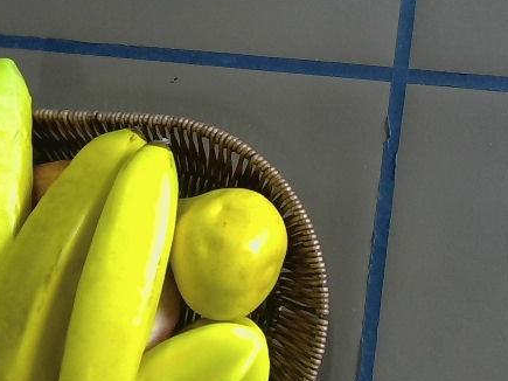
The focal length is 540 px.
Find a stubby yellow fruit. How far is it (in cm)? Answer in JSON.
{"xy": [228, 250], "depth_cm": 29.0}
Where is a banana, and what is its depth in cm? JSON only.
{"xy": [119, 288], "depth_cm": 27.0}
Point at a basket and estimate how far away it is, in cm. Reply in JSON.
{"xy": [213, 159], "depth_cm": 35.3}
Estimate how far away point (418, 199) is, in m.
0.359
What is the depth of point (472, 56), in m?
0.359
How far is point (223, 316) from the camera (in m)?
0.306
